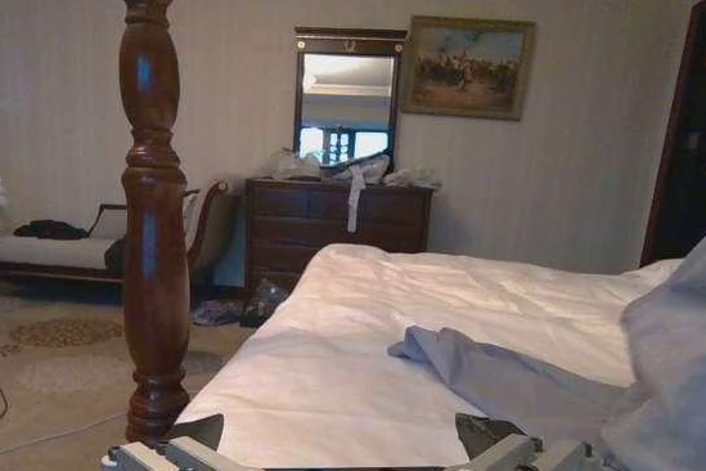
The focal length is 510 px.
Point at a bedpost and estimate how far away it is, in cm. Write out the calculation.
Location: (154, 282)
Opposite edges: (127, 218), (181, 217)
Span in pixels = sqrt((181 - 127)^2 + (218 - 217)^2) = 54 px
True span: about 7.4 cm
Depth = focal length * true span / span in pixels = 510 * 7.4 / 54 = 69.9 cm
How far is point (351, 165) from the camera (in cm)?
317.0
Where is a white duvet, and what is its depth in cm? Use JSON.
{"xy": [313, 394], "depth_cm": 46.7}
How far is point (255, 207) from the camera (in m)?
3.228
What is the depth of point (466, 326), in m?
0.758
